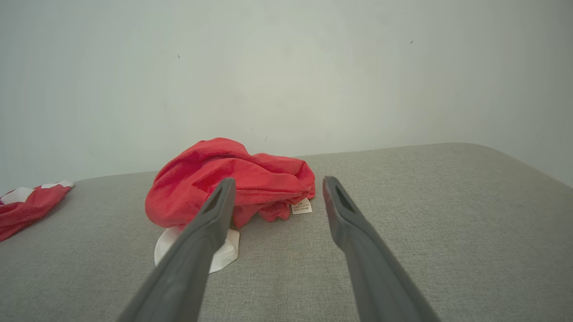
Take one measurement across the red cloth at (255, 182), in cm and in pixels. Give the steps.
Real size ≈ 19.4 cm
Opposite edges: (153, 183), (313, 182)
Size in pixels = √((313 - 153)² + (183 - 182)²) = 160 px
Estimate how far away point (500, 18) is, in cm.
46.3
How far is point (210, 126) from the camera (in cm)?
63.1
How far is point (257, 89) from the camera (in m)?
0.578
